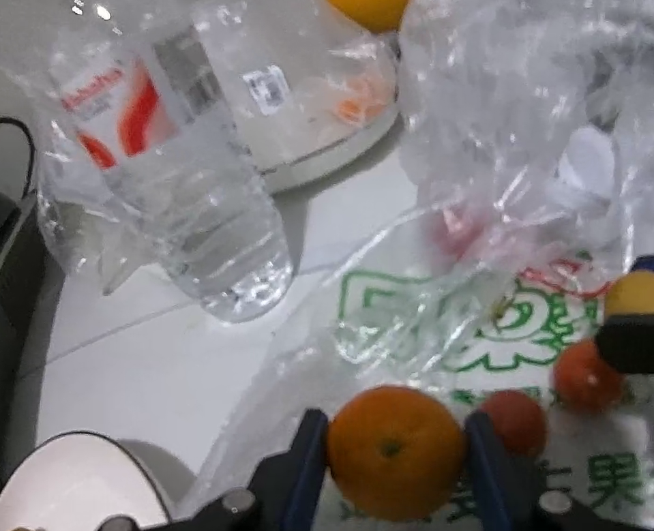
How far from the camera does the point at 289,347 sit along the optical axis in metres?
0.155

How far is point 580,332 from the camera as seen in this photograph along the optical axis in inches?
5.93

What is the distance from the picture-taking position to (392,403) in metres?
0.103

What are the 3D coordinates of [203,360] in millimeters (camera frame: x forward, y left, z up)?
(219, 69, -50)

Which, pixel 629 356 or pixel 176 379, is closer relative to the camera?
pixel 629 356

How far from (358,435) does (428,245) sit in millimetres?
94

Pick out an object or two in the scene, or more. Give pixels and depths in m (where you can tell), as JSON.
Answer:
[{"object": "orange mandarin", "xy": [395, 450], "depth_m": 0.094}, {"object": "clear water bottle", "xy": [172, 152]}, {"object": "white plate", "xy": [329, 145], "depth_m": 0.271}, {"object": "white bowl", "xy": [76, 472], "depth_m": 0.165}]

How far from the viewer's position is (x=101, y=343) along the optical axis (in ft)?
0.881

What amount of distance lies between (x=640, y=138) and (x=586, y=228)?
0.054m

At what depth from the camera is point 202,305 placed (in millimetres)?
228

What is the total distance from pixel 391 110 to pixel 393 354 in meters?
0.198

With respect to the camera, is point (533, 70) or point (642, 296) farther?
point (533, 70)

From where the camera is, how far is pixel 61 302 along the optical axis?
345mm

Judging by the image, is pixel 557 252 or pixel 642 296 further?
pixel 557 252

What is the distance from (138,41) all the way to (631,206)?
20.6 centimetres

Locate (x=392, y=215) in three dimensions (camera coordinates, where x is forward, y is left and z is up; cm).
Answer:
(25.1, -3.9, 3.0)

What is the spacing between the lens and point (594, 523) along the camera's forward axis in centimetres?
5.5

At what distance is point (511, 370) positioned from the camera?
0.152 meters
